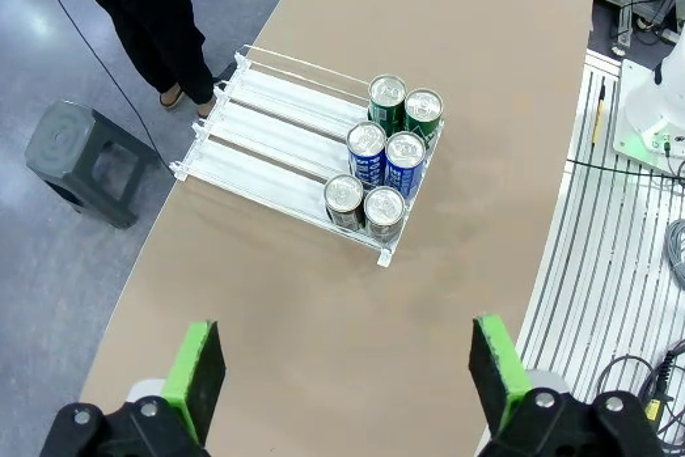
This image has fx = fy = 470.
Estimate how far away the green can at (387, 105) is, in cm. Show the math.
Real size ≈ 4.6 cm
Edges: (370, 104), (404, 106)
Size in pixels = √((404 − 370)² + (106 − 104)²) = 34 px
Depth = focal length × real size / size in pixels = 470 × 4.6 / 34 = 63.6 cm
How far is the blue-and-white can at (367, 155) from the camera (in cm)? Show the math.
Real size ≈ 4.4 cm
Edges: (350, 155), (384, 155)
Size in pixels = 384 − 350 = 34 px
Depth = focal length × real size / size in pixels = 470 × 4.4 / 34 = 60.8 cm
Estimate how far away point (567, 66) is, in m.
0.794
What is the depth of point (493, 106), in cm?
77.2
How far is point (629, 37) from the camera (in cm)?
175.7
